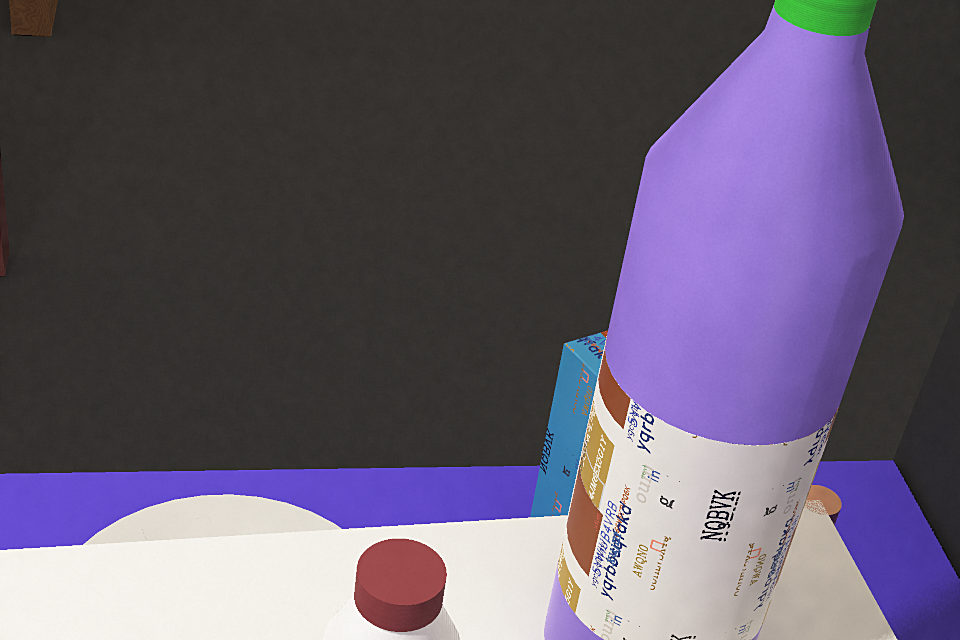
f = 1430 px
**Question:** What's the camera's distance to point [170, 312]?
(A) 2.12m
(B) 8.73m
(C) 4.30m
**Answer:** A

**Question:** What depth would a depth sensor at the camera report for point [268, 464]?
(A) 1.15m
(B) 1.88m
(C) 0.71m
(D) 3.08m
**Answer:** B

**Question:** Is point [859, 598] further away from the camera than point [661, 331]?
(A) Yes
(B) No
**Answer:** A

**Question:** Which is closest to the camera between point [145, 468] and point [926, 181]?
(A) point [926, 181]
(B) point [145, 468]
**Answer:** B

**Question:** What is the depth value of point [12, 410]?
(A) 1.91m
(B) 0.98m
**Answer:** A

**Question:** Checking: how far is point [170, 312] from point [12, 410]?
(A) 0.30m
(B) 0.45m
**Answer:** A

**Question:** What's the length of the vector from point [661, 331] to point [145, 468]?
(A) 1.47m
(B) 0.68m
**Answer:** A

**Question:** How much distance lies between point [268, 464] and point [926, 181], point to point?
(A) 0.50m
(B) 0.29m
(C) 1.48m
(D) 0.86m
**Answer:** C

